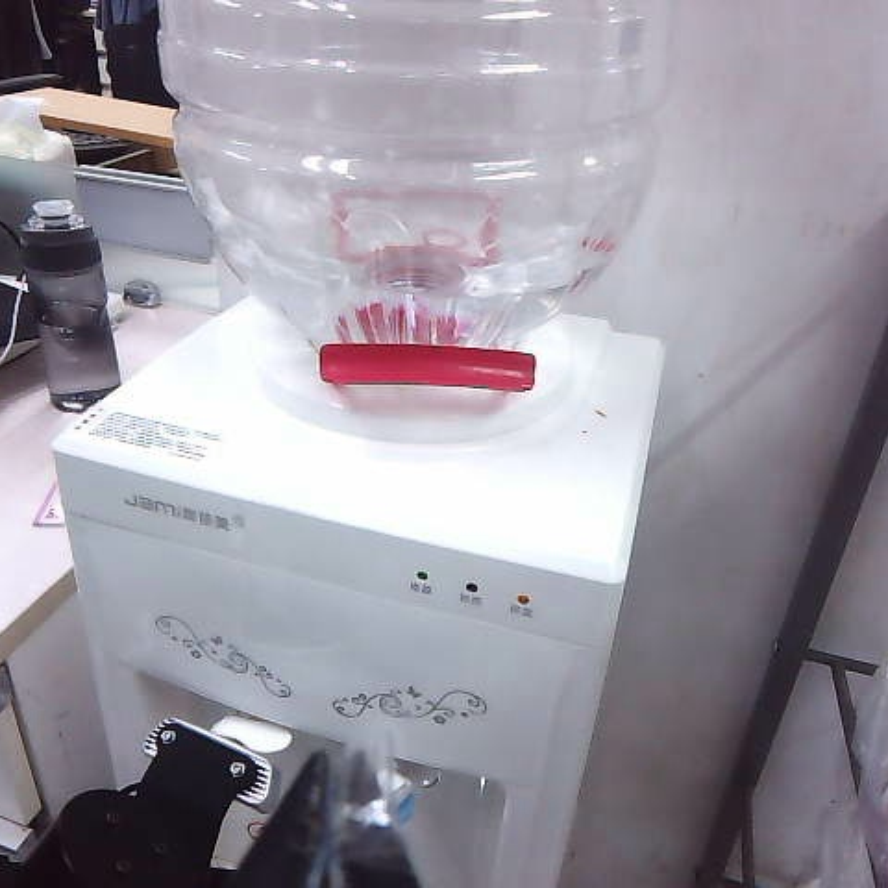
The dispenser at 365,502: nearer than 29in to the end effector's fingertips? yes
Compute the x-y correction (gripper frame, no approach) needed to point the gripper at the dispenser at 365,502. 0.7in to the left and 6.0in down
